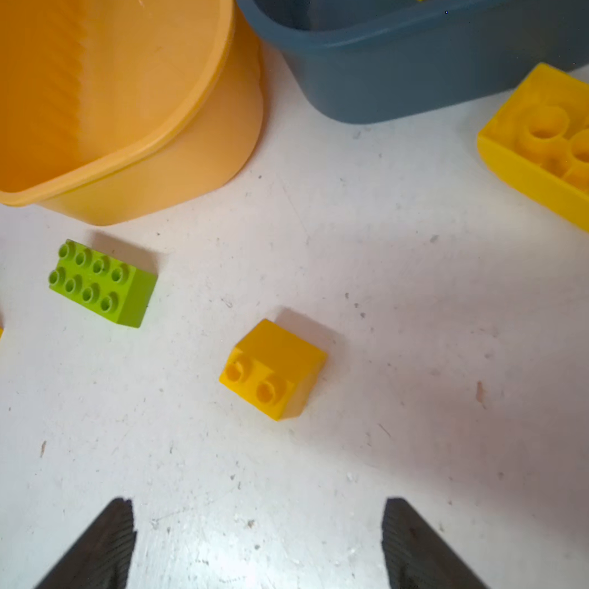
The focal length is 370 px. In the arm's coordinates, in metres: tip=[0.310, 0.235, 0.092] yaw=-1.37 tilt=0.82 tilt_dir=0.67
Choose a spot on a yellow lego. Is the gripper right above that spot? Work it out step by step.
Yellow lego: pixel (275, 364)
Where the gripper would land: (325, 470)
Offset right in the image ≈ -0.012 m
Offset up in the image ≈ 0.042 m
Image right, in the arm's axes = (cos(yaw), sin(yaw)) = (cos(-1.37), sin(-1.37)) = (0.199, -0.980)
Image up, in the arm's axes = (-sin(yaw), cos(yaw)) = (0.980, 0.199)
Move = offset right · image right + offset up · image up = -0.012 · (0.199, -0.980) + 0.042 · (0.980, 0.199) = (0.039, 0.020) m
Target = tip + move = (0.310, 0.235) + (0.039, 0.020) = (0.349, 0.255) m
Length of the move = √(0.039² + 0.020²) = 0.044 m
Lined up (within 0.02 m)? 0.044 ≥ 0.02, so no
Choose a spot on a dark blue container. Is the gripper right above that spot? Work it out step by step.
Dark blue container: pixel (386, 56)
Where the gripper would land: (325, 470)
Offset right in the image ≈ 0.043 m
Offset up in the image ≈ 0.136 m
Image right, in the arm's axes = (cos(yaw), sin(yaw)) = (cos(-1.37), sin(-1.37)) = (0.199, -0.980)
Image up, in the arm's axes = (-sin(yaw), cos(yaw)) = (0.980, 0.199)
Move = offset right · image right + offset up · image up = 0.043 · (0.199, -0.980) + 0.136 · (0.980, 0.199) = (0.142, -0.015) m
Target = tip + move = (0.310, 0.235) + (0.142, -0.015) = (0.452, 0.220) m
Length of the move = √(0.142² + (-0.015)²) = 0.143 m
Lined up (within 0.02 m)? 0.143 ≥ 0.02, so no
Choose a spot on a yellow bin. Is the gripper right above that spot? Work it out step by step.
Yellow bin: pixel (120, 100)
Where the gripper would land: (325, 470)
Offset right in the image ≈ -0.130 m
Offset up in the image ≈ 0.219 m
Image right, in the arm's axes = (cos(yaw), sin(yaw)) = (cos(-1.37), sin(-1.37)) = (0.199, -0.980)
Image up, in the arm's axes = (-sin(yaw), cos(yaw)) = (0.980, 0.199)
Move = offset right · image right + offset up · image up = -0.130 · (0.199, -0.980) + 0.219 · (0.980, 0.199) = (0.189, 0.171) m
Target = tip + move = (0.310, 0.235) + (0.189, 0.171) = (0.499, 0.406) m
Length of the move = √(0.189² + 0.171²) = 0.255 m
Lined up (within 0.02 m)? 0.255 ≥ 0.02, so no
